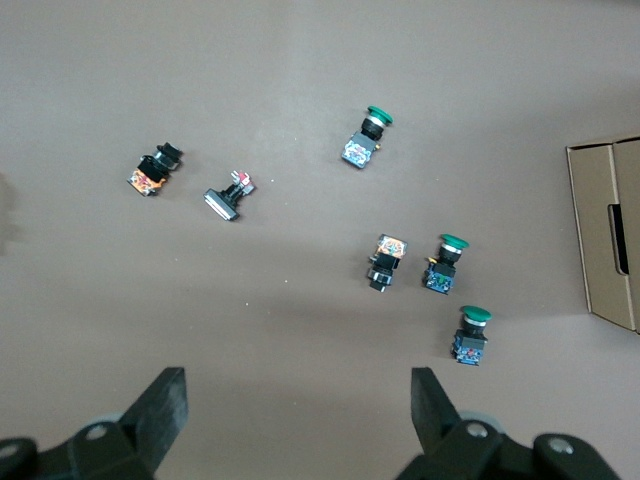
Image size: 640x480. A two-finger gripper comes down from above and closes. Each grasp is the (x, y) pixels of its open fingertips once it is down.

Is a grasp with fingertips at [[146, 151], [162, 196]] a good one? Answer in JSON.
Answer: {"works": true}

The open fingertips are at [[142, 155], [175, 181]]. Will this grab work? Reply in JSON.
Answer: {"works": true}

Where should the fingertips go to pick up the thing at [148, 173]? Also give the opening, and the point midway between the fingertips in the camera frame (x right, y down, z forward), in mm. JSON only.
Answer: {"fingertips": [[150, 199], [168, 137]], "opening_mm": 90, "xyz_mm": [-226, -100, 533]}

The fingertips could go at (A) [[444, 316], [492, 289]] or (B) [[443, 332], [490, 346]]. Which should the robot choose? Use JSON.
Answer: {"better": "B", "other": "slips"}

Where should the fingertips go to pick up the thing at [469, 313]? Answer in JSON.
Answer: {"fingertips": [[450, 329], [489, 337]]}

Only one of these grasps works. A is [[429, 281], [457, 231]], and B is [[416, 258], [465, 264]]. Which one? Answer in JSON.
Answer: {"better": "B", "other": "finger_hits_object"}

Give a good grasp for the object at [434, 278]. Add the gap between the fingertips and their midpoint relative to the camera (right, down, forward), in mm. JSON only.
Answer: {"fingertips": [[422, 254], [460, 268]], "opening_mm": 57, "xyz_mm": [167, 28, 542]}

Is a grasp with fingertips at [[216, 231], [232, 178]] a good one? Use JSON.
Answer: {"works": false, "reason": "slips"}

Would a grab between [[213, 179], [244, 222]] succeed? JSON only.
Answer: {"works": true}

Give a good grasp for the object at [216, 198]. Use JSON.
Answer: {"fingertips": [[211, 176], [250, 220]]}

